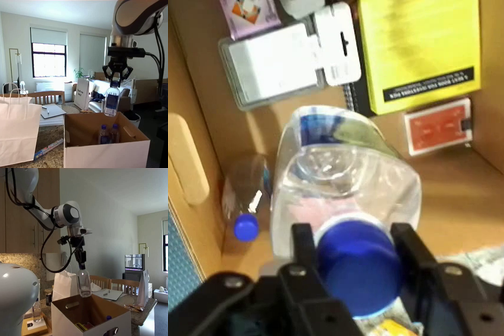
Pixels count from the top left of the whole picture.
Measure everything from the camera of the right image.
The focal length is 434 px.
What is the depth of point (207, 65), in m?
0.60
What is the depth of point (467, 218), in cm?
50.6
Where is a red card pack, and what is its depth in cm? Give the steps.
Position in the image: (437, 126)
Edges: (405, 135), (472, 118)
Apparent size = √((472 − 405)² + (135 − 118)²) = 69 px
Physical size ≈ 9.6 cm
Depth = focal length × physical size ÷ apparent size = 434 × 9.6 ÷ 69 = 60.4 cm
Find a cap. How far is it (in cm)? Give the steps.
Position in the image: (359, 270)
Edges: (336, 222), (382, 311)
Apparent size = √((382 − 336)² + (311 − 222)²) = 100 px
Physical size ≈ 3.7 cm
Depth = focal length × physical size ÷ apparent size = 434 × 3.7 ÷ 100 = 16.1 cm
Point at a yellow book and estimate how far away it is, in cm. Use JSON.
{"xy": [420, 42], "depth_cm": 55.2}
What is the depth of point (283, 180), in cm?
20.3
